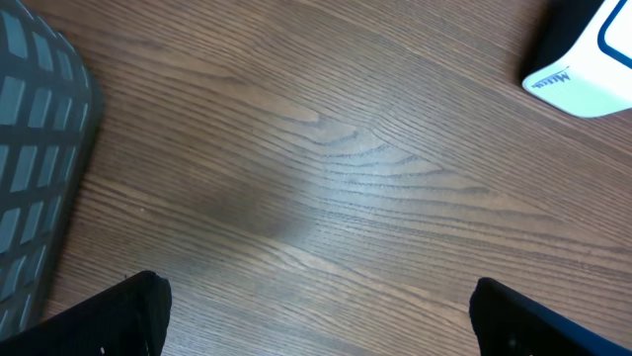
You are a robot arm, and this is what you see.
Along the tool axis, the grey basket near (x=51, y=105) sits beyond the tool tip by 11 cm.
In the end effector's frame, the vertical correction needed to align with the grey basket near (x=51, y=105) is 3 cm up.
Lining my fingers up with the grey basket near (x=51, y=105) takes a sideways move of 15 cm to the left.
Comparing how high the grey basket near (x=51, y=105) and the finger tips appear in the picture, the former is higher.
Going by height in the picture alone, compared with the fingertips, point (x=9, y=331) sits lower.
